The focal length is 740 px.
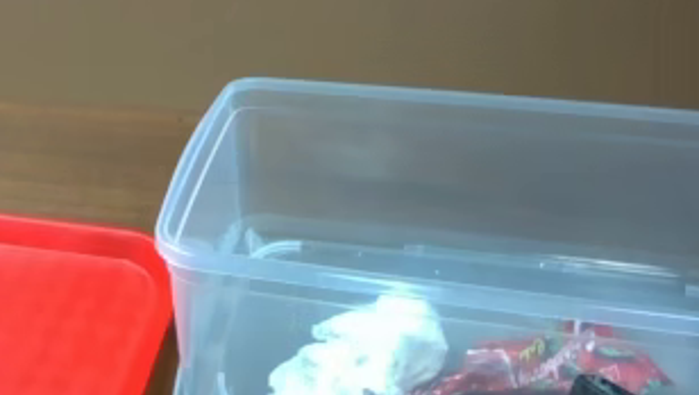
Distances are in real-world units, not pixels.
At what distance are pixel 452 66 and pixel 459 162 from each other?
198 mm

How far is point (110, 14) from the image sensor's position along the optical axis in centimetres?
57.8

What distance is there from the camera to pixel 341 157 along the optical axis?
434 mm

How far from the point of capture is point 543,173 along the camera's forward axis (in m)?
0.434

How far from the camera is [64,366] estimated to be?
34.4cm

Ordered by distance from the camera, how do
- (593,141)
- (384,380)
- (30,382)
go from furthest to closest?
(593,141)
(30,382)
(384,380)

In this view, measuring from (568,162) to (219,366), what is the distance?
230 millimetres

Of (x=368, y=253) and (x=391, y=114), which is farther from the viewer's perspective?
(x=368, y=253)

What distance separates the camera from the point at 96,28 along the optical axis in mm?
584

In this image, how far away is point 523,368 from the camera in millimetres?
281

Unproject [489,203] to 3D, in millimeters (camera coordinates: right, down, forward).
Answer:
(77, 2, 446)

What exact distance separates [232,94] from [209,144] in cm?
5.3

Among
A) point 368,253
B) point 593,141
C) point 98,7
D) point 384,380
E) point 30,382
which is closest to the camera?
point 384,380

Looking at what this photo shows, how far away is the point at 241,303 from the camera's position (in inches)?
10.78

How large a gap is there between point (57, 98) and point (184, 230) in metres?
0.388

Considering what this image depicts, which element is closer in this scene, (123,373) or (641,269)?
(123,373)

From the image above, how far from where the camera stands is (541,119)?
41.8 cm

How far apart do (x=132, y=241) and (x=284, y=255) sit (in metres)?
0.090

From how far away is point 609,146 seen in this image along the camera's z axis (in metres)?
0.423

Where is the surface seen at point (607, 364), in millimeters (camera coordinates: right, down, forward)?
(85, 56, 275)

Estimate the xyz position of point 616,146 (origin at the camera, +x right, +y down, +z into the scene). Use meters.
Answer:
(0.138, -0.028, 0.423)
